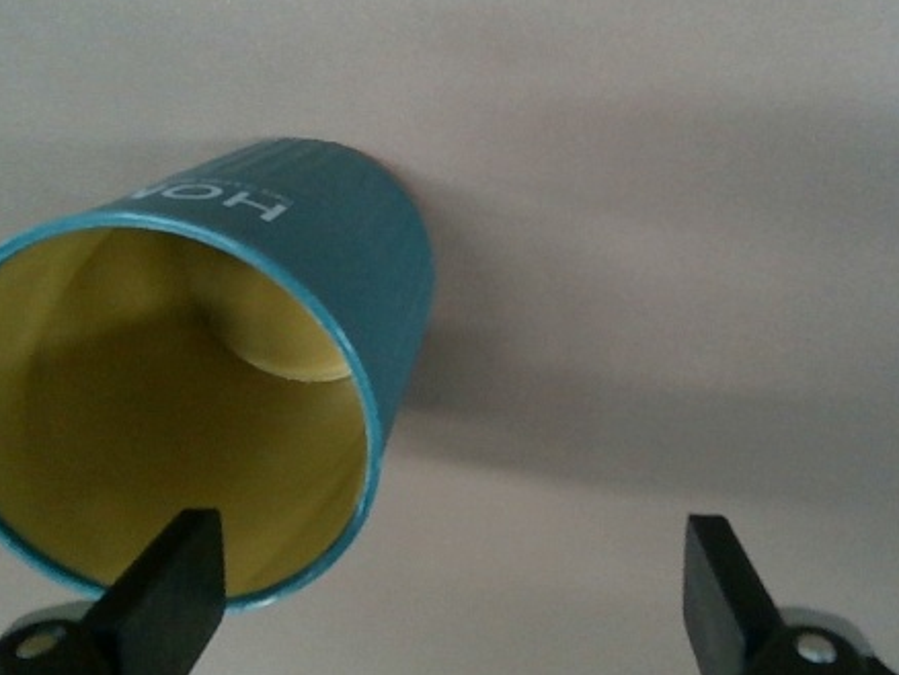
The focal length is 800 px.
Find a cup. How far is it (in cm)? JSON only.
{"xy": [202, 341], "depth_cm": 23.8}
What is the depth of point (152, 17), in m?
0.22
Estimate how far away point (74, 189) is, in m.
0.23
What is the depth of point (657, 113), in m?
0.22
